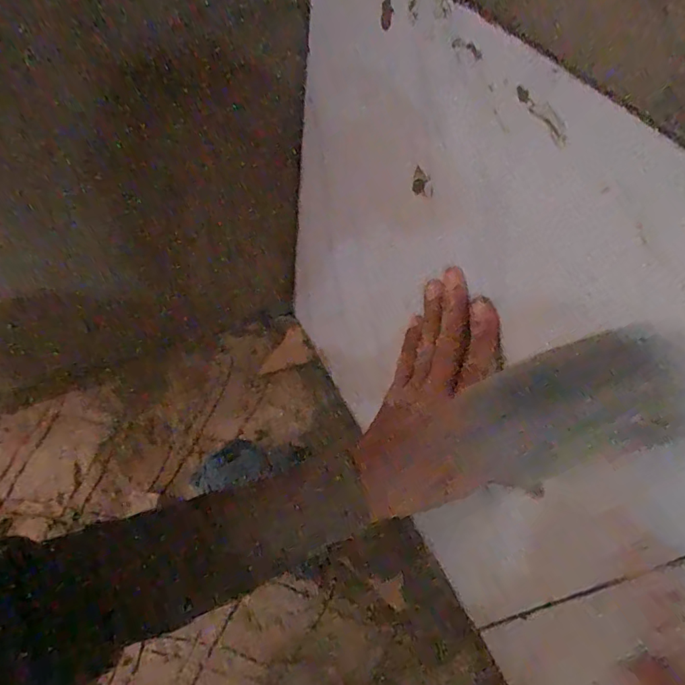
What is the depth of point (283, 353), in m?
0.71
